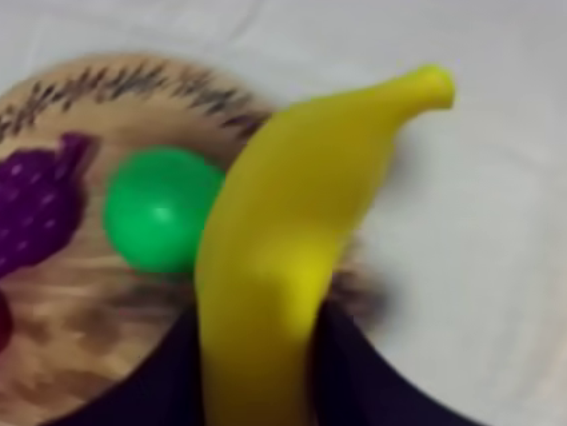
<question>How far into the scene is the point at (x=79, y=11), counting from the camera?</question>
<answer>Maybe 311 mm.</answer>
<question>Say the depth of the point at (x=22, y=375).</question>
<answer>Maybe 283 mm.</answer>
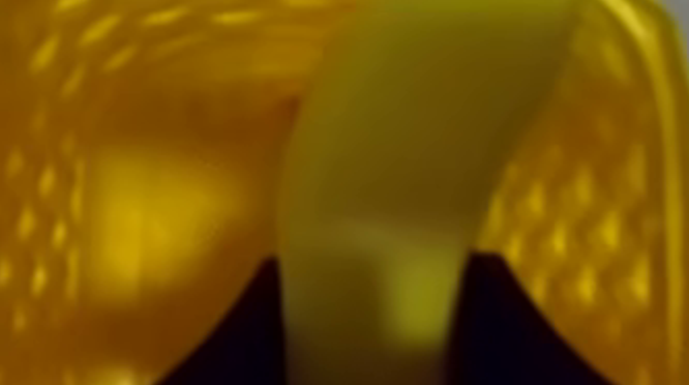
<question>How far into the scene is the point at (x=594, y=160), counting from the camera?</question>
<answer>Maybe 218 mm.</answer>
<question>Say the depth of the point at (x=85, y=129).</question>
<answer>Maybe 235 mm.</answer>
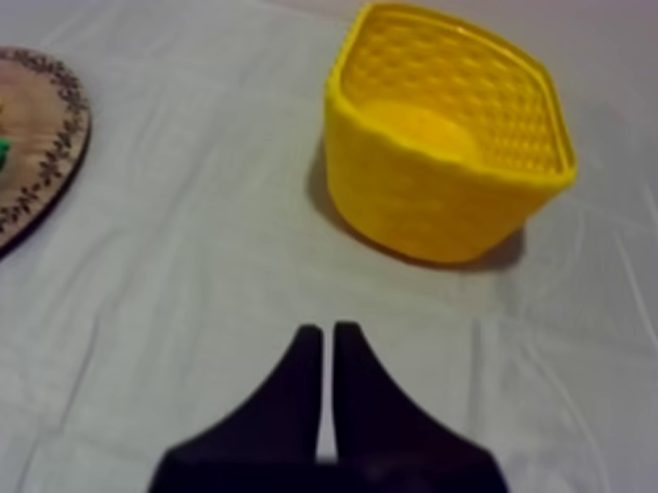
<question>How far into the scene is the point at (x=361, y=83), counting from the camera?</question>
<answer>Maybe 456 mm.</answer>
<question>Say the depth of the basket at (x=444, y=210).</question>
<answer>Maybe 319 mm.</answer>
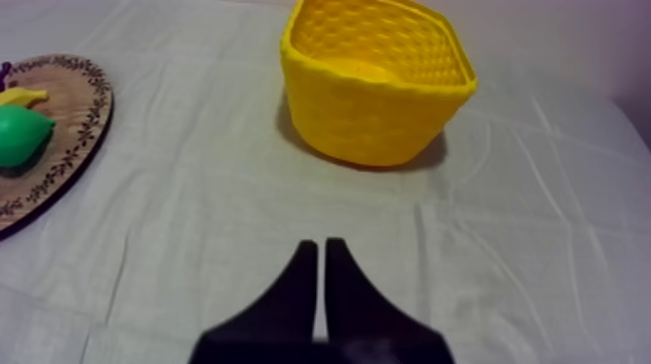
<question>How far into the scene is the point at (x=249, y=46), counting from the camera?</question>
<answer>Maybe 477 mm.</answer>
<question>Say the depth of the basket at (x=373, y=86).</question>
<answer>Maybe 280 mm.</answer>
